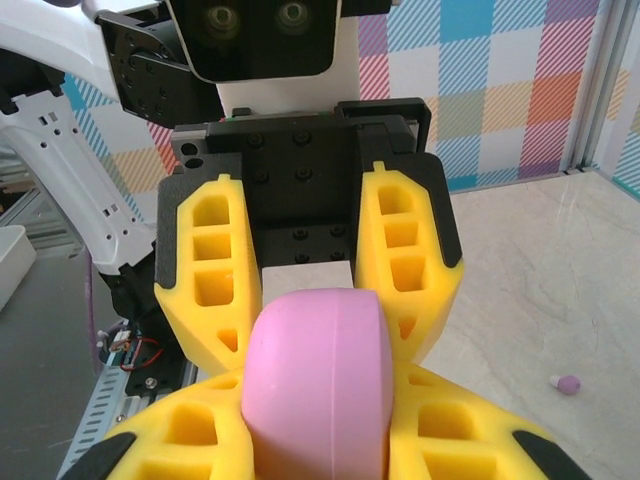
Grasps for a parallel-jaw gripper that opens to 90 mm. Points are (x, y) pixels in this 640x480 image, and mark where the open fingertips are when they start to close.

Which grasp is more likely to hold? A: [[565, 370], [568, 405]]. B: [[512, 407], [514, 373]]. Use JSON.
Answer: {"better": "A", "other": "misses"}

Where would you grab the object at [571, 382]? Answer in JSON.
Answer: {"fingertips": [[561, 372], [567, 403]]}

